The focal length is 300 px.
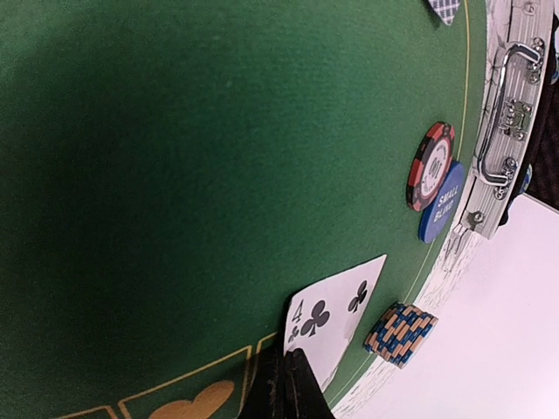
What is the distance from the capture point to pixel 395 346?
0.500 ft

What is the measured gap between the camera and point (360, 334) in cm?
15.7

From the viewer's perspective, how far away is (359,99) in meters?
0.067

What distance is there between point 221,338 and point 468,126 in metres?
0.158

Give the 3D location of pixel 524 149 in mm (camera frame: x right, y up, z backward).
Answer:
(182, 44, -168)

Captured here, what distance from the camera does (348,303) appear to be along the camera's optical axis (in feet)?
0.377

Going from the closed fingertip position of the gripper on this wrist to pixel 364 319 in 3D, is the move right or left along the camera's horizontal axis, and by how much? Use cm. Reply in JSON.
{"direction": "right", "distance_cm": 4.3}

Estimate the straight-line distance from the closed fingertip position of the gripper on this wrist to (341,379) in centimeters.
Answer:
12.4

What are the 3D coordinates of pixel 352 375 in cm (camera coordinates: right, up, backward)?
(5.6, -13.2, -20.5)

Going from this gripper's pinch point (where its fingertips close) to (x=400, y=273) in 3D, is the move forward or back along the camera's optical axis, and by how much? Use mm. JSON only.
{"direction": "forward", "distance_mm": 61}

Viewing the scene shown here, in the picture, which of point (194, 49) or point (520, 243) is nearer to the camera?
point (194, 49)

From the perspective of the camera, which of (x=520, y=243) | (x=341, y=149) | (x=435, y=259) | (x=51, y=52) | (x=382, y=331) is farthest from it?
(x=520, y=243)

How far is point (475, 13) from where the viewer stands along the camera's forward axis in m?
0.094

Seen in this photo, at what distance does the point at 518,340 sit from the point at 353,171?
582 mm

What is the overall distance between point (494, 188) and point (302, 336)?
0.651 feet

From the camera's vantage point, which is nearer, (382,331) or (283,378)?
(283,378)

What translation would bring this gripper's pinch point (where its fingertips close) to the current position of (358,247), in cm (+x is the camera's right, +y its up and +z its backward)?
(2.5, 3.9, -0.7)

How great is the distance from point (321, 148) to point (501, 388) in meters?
0.582

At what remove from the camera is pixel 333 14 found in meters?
0.051

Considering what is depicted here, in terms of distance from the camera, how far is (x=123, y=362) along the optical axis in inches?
2.09

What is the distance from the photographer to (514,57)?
0.151 meters

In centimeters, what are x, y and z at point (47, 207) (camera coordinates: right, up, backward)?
(-3.3, 0.0, -3.3)

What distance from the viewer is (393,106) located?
78 mm

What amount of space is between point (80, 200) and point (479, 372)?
0.601 metres

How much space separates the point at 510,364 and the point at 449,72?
0.557m

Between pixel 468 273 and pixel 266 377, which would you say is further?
pixel 468 273

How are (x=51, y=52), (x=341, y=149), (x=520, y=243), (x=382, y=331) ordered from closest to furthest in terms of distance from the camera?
(x=51, y=52) < (x=341, y=149) < (x=382, y=331) < (x=520, y=243)
